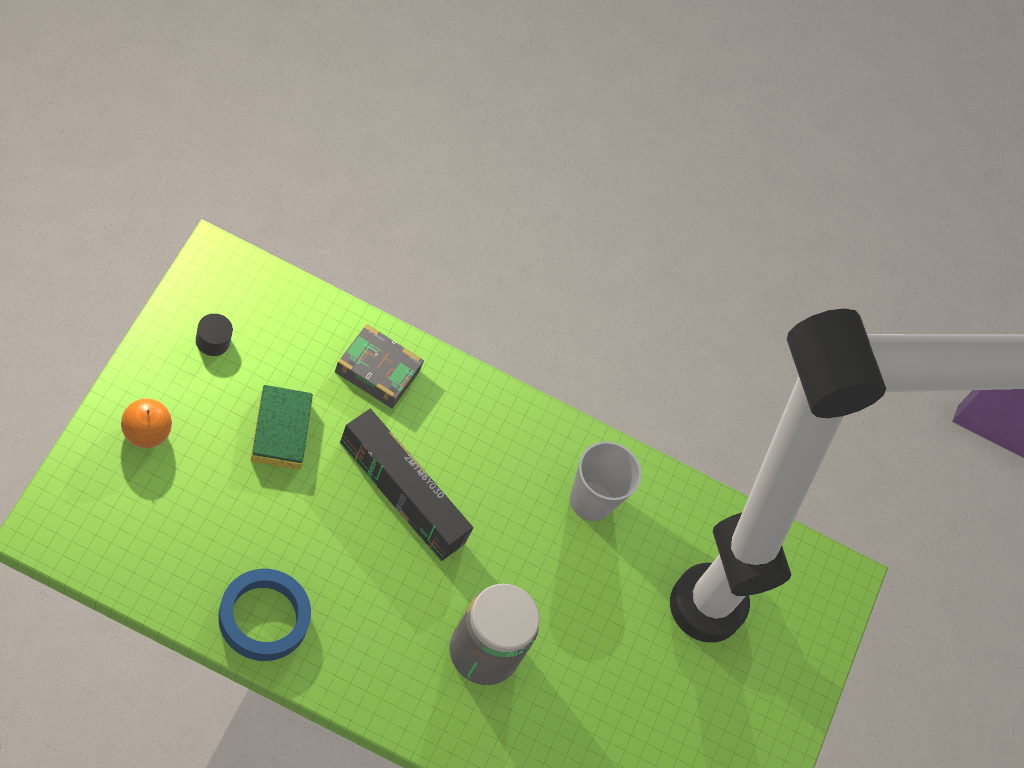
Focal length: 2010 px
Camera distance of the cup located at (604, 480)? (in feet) 8.2
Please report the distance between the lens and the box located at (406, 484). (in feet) 7.9
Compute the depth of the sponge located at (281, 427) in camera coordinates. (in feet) 8.0
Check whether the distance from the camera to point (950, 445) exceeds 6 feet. yes
